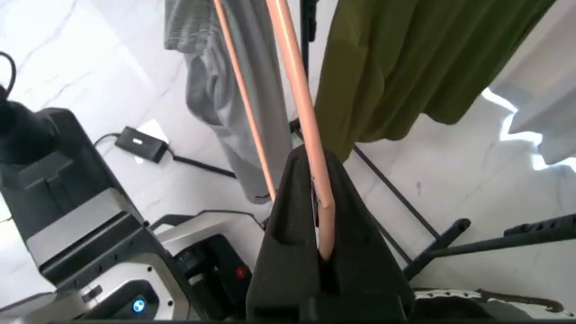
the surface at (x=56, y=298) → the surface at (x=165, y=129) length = 97 centimeters
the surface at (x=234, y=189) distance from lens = 118 centimeters
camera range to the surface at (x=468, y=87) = 61 centimeters
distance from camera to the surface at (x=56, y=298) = 38 centimeters
